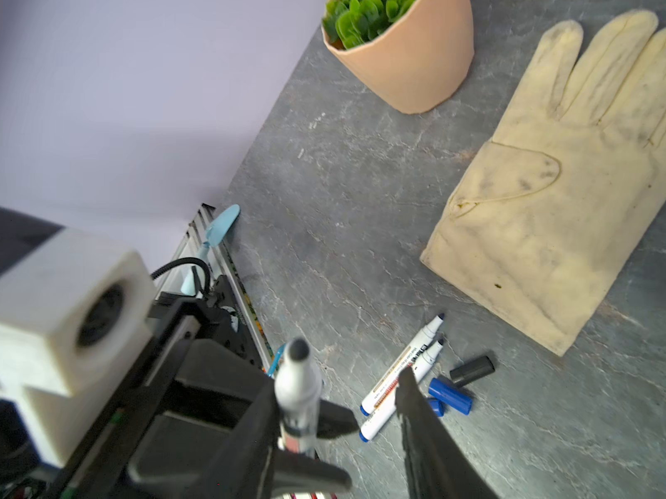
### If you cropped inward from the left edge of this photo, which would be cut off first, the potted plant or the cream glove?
the potted plant

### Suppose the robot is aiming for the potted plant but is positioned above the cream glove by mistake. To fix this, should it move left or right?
left

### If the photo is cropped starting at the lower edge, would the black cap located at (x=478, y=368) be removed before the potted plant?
yes

